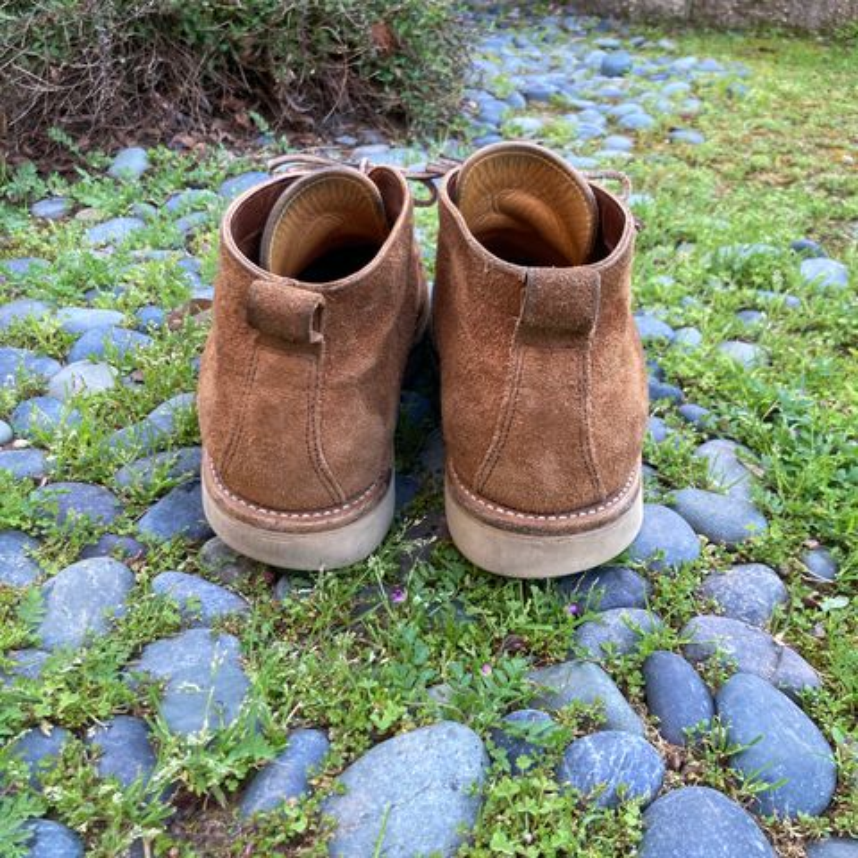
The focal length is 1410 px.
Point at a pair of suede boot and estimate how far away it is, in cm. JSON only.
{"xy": [488, 344], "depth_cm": 57.3}
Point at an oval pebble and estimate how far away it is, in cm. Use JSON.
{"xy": [776, 748], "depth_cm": 52.8}
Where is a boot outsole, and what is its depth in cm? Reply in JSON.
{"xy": [540, 546], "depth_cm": 57.0}
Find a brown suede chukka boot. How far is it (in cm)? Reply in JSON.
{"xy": [538, 365], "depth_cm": 56.1}
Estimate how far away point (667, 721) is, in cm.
54.1
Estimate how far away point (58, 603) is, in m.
0.570
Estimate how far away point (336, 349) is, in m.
0.568
